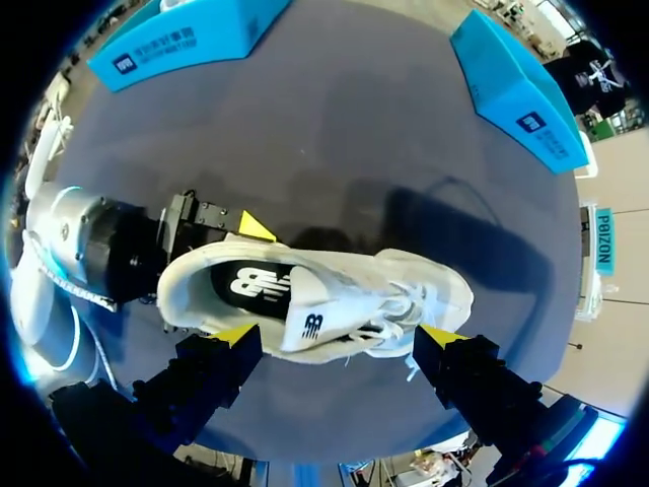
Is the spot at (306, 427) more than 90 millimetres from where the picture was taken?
yes
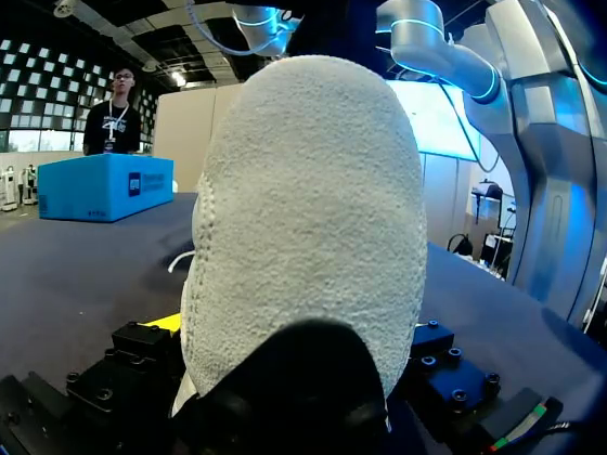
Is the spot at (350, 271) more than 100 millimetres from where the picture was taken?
no
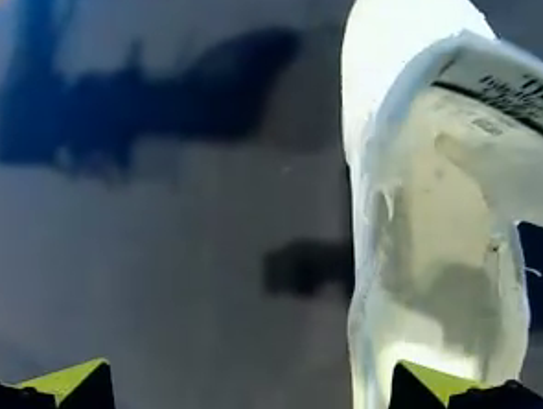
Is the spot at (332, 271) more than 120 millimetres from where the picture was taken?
yes
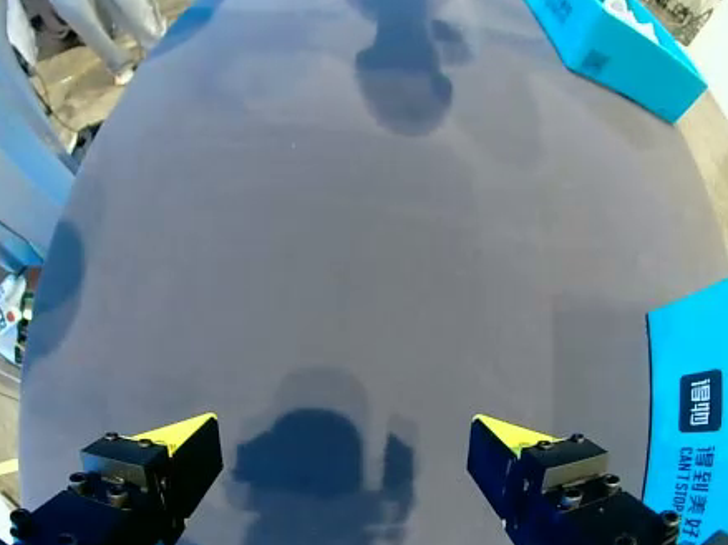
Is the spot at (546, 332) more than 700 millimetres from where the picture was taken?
no
